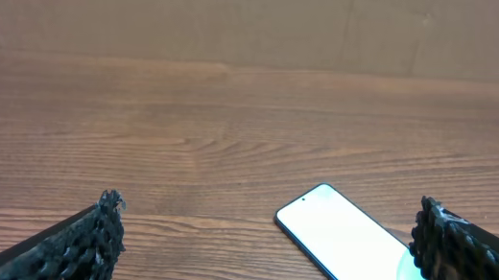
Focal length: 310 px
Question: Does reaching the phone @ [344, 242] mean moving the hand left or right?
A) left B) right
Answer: B) right

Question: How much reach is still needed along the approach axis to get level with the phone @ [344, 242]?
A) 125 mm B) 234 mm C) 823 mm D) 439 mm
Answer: A) 125 mm

